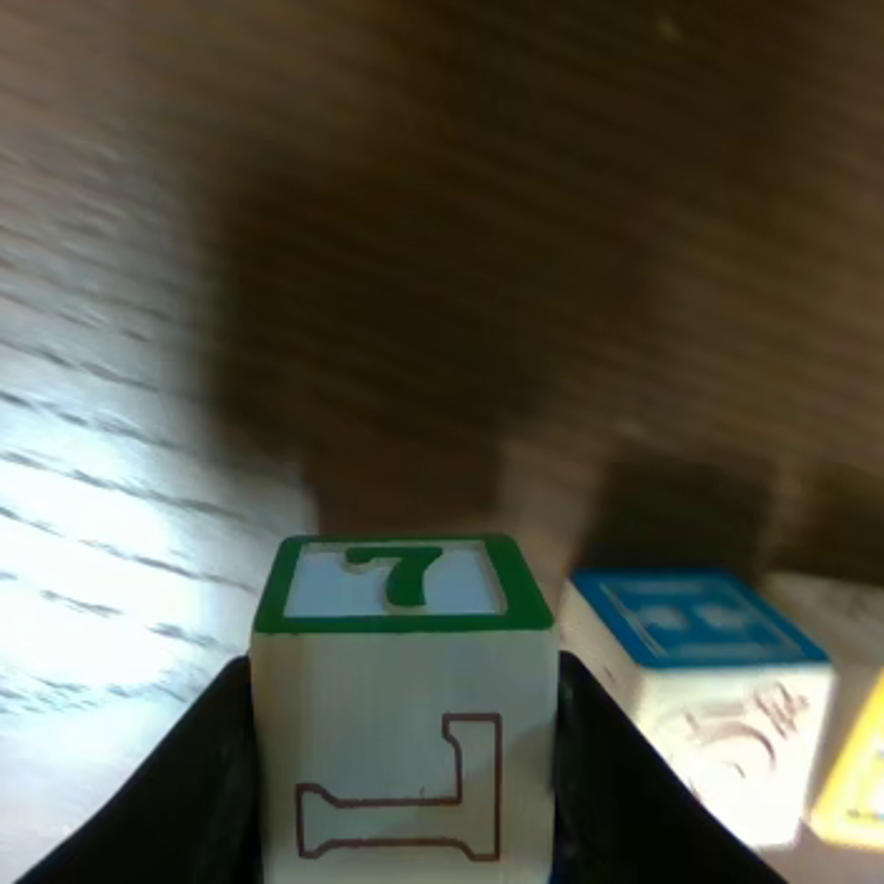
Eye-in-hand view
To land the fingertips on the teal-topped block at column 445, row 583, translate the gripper 0.6 cm to the right, 1.8 cm up and 0.3 cm forward.
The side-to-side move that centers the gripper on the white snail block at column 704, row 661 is 4.3 cm to the right.
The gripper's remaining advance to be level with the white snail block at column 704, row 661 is 1.6 cm.
